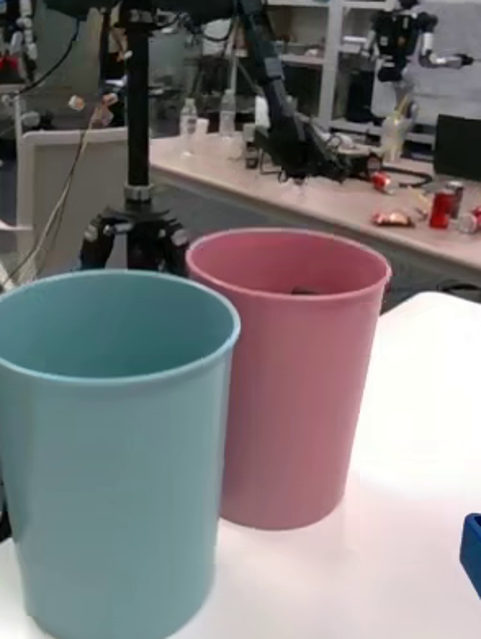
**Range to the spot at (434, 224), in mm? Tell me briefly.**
Roughly 1781 millimeters.

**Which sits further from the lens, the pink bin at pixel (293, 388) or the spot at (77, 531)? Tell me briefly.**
The pink bin at pixel (293, 388) is further.

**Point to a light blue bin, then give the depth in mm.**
(115, 453), 354 millimeters

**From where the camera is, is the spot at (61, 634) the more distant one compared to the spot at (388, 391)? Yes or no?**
No.

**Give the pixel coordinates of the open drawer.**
I can't find the open drawer in this picture.

